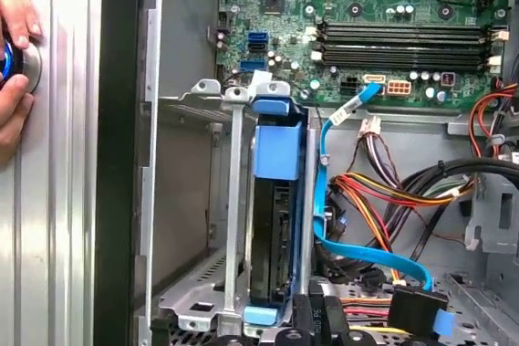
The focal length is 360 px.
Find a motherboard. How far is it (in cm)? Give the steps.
Pixel: (337, 20)
Endpoints: (216, 29), (505, 29)
Apparent size = 505 - 216 = 289 px
Real size ≈ 24.0 cm
Distance = focal length * real size / apparent size = 360 * 24.0 / 289 = 29.9 cm
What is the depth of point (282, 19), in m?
0.319
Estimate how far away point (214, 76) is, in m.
0.328
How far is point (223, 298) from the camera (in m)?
0.217
